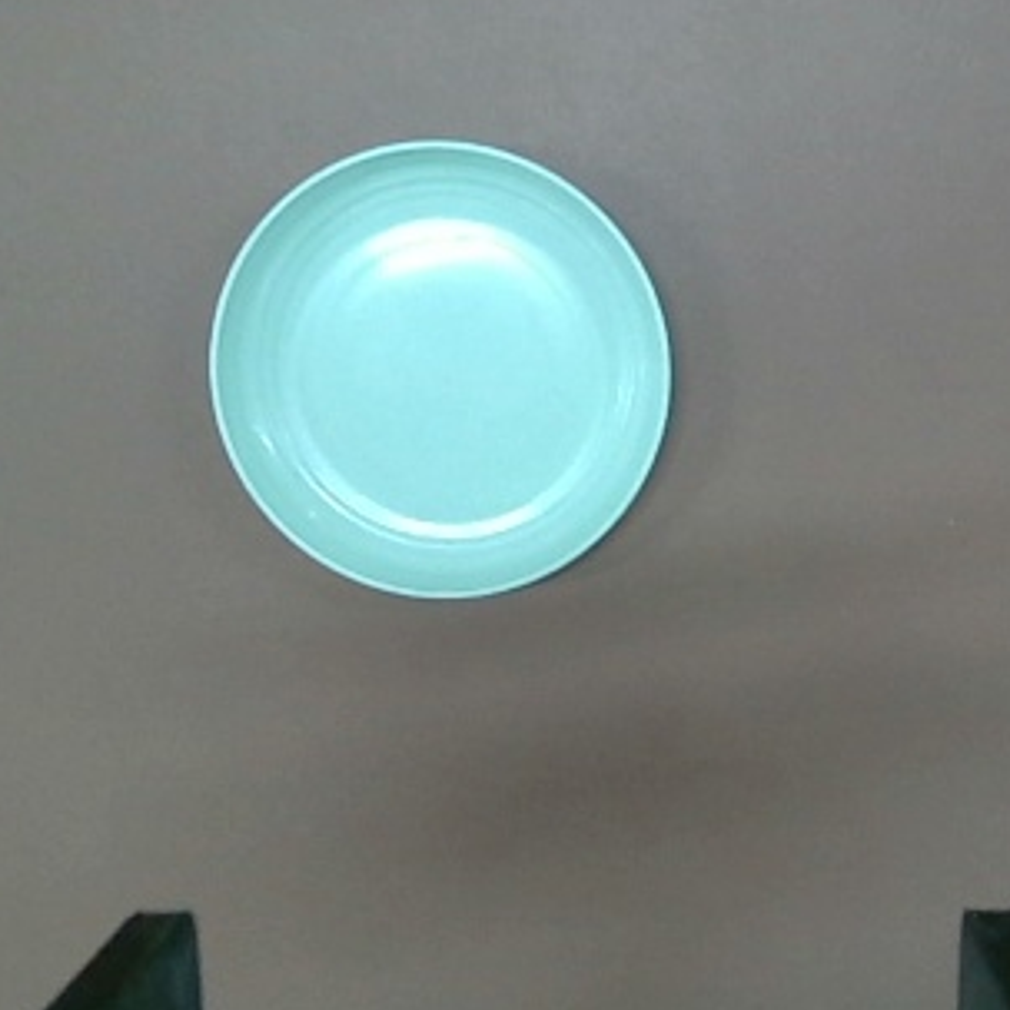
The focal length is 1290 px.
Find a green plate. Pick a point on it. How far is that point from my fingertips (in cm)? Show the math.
Where the fingertips would meet: at (583, 940), depth: about 16.4 cm
Green plate: at (436, 330), depth: about 56.8 cm
Ahead = object depth - fingertip depth = 56.8 - 16.4 = 40.4 cm
Right of the fingertips: about -9.0 cm
Down from the fingertips: about -11.6 cm
Straight-line distance = sqrt(ahead^2 + right^2 + down^2) = sqrt(40.4^2 + (-9.0)^2 + (-11.6)^2) = 43.0 cm
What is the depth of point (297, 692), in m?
0.596
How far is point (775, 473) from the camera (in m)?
0.588
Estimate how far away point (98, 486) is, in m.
0.581
